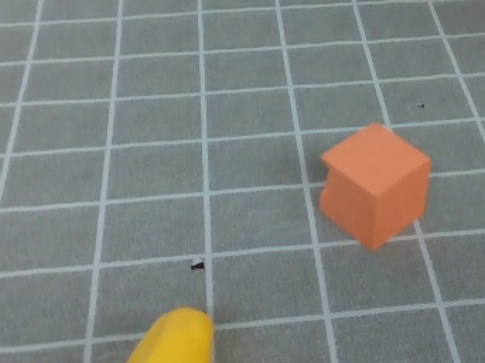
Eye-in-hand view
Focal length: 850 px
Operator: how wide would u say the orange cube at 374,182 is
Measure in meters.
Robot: 0.054 meters.
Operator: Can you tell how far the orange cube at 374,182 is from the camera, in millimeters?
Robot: 369 millimeters.
